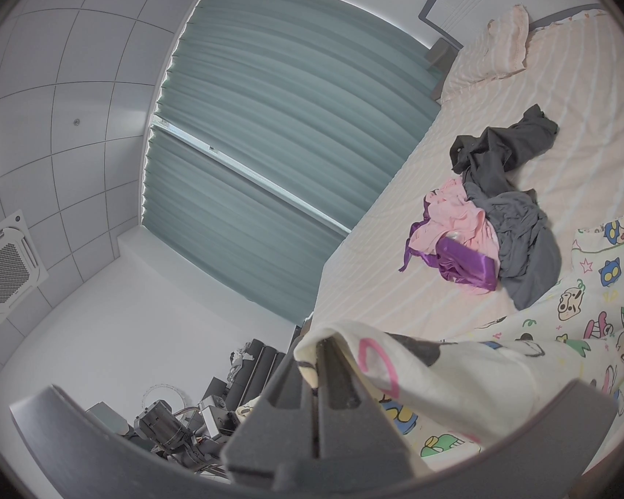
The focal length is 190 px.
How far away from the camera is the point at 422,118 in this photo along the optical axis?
3.892 ft

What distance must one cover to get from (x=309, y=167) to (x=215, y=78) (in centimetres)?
125.7

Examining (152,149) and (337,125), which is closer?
(337,125)

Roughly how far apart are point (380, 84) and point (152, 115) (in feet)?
7.851

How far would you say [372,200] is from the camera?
63.16 inches

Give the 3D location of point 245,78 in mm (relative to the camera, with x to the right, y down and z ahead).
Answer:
(-576, -1472, 1200)

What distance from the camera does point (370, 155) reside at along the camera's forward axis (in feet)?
4.641

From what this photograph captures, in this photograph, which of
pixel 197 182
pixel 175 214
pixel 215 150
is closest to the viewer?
pixel 215 150

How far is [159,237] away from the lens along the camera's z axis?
7.580ft

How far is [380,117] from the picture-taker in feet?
4.097

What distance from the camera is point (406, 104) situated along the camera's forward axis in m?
1.156

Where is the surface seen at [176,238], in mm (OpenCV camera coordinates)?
(-1866, -137, 2241)

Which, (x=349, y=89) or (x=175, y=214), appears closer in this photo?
(x=349, y=89)

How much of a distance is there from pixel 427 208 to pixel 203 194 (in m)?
2.078

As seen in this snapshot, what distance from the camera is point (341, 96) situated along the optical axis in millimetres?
1214

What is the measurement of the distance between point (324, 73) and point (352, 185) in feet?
3.166

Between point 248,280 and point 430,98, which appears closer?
point 430,98

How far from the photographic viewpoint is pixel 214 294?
230.6cm

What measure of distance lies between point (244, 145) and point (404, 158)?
1.413 metres

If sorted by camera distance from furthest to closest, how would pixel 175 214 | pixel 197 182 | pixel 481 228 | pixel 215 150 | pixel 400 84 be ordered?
pixel 175 214 → pixel 197 182 → pixel 215 150 → pixel 400 84 → pixel 481 228

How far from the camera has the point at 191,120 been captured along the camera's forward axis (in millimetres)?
1433

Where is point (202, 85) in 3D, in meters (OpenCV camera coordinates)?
(-1.048, -1.543, 1.248)

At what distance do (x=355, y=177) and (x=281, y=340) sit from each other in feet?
7.076
